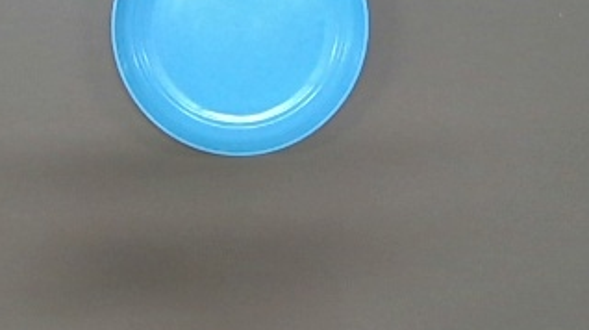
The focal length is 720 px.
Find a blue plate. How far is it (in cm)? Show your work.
Position in the image: (239, 21)
Edges: (113, 26), (367, 26)
Span in the image = 367 - 113 = 254 px
Actual span: about 19.5 cm
Depth = focal length * actual span / span in the image = 720 * 19.5 / 254 = 55.3 cm
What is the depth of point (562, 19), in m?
0.575
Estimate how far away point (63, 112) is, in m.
0.586
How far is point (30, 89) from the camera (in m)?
0.582
